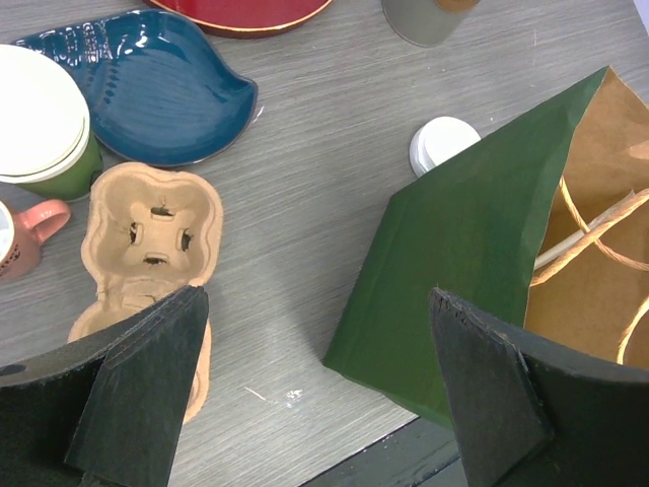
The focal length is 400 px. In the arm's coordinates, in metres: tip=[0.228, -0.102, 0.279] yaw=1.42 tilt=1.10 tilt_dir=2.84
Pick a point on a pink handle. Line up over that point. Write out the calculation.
Pink handle: at (46, 218)
Where the gripper would land: (248, 314)
Offset right in the picture ≈ -0.163 m
Offset up in the picture ≈ 0.069 m
Picture right, in the arm's axes = (cos(yaw), sin(yaw)) = (cos(1.42), sin(1.42)) = (0.150, 0.989)
Picture up, in the arm's axes = (-sin(yaw), cos(yaw)) = (-0.989, 0.150)
Move = offset right × picture right + offset up × picture up = -0.163 × (0.150, 0.989) + 0.069 × (-0.989, 0.150) = (-0.093, -0.151) m
New position = tip + move = (0.228, -0.102) + (-0.093, -0.151) = (0.135, -0.253) m
Distance to move = √((-0.093)² + (-0.151)²) = 0.177 m
Lined up already (within 0.02 m)? 0.177 ≥ 0.02, so no
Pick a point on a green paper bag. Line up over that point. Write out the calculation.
Green paper bag: at (462, 230)
Where the gripper would land: (248, 314)
Offset right in the picture ≈ 0.116 m
Offset up in the picture ≈ 0.048 m
Picture right, in the arm's axes = (cos(yaw), sin(yaw)) = (cos(1.42), sin(1.42)) = (0.150, 0.989)
Picture up, in the arm's axes = (-sin(yaw), cos(yaw)) = (-0.989, 0.150)
Move = offset right × picture right + offset up × picture up = 0.116 × (0.150, 0.989) + 0.048 × (-0.989, 0.150) = (-0.030, 0.122) m
New position = tip + move = (0.228, -0.102) + (-0.030, 0.122) = (0.198, 0.020) m
Distance to move = √((-0.030)² + 0.122²) = 0.126 m
Lined up already (within 0.02 m)? 0.126 ≥ 0.02, so no
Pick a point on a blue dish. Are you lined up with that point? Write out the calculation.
Blue dish: at (167, 103)
Where the gripper would land: (248, 314)
Offset right in the picture ≈ -0.090 m
Offset up in the picture ≈ 0.210 m
Picture right, in the arm's axes = (cos(yaw), sin(yaw)) = (cos(1.42), sin(1.42)) = (0.150, 0.989)
Picture up, in the arm's axes = (-sin(yaw), cos(yaw)) = (-0.989, 0.150)
Move = offset right × picture right + offset up × picture up = -0.090 × (0.150, 0.989) + 0.210 × (-0.989, 0.150) = (-0.221, -0.058) m
New position = tip + move = (0.228, -0.102) + (-0.221, -0.058) = (0.007, -0.160) m
Distance to move = √((-0.221)² + (-0.058)²) = 0.228 m
Lined up (within 0.02 m)? 0.228 ≥ 0.02, so no
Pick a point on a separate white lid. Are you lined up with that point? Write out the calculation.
Separate white lid: at (42, 98)
Where the gripper would land: (248, 314)
Offset right in the picture ≈ -0.155 m
Offset up in the picture ≈ 0.138 m
Picture right, in the arm's axes = (cos(yaw), sin(yaw)) = (cos(1.42), sin(1.42)) = (0.150, 0.989)
Picture up, in the arm's axes = (-sin(yaw), cos(yaw)) = (-0.989, 0.150)
Move = offset right × picture right + offset up × picture up = -0.155 × (0.150, 0.989) + 0.138 × (-0.989, 0.150) = (-0.160, -0.133) m
New position = tip + move = (0.228, -0.102) + (-0.160, -0.133) = (0.068, -0.235) m
Distance to move = √((-0.160)² + (-0.133)²) = 0.208 m
Lined up (within 0.02 m)? 0.208 ≥ 0.02, so no
